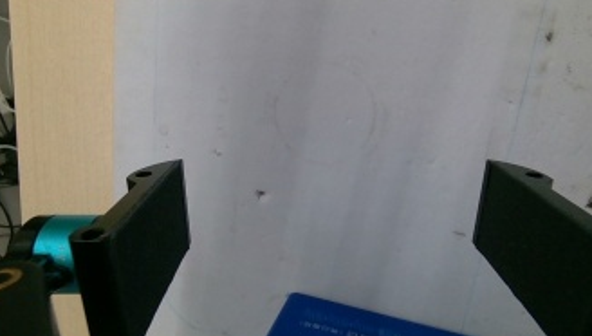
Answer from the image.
Between the surface at (x=531, y=74) and the surface at (x=60, y=188), how far is it?
It's about 10.6 inches.

How far off is the surface at (x=60, y=188) from whoever took this picture?
Roughly 9.8 inches from the viewpoint.

If you stretched a string from the surface at (x=96, y=132) straight to the surface at (x=314, y=172), how long would it be?
Best guess: 5.3 inches.

